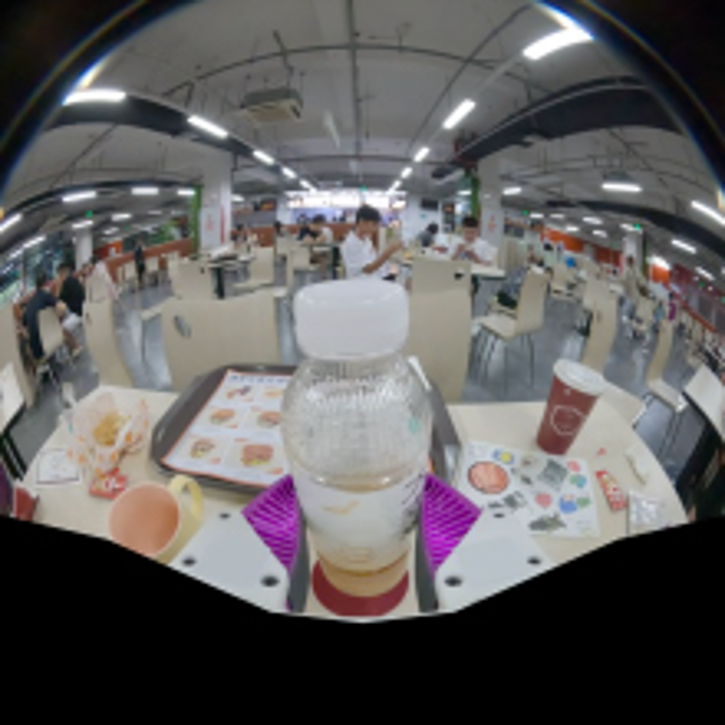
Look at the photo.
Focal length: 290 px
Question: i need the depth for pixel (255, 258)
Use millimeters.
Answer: 2881 mm.

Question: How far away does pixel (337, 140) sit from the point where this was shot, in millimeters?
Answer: 3258 mm.

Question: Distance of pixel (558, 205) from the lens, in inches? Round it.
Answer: 211 in.

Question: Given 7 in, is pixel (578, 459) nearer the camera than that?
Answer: No.

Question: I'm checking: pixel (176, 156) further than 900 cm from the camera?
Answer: No.

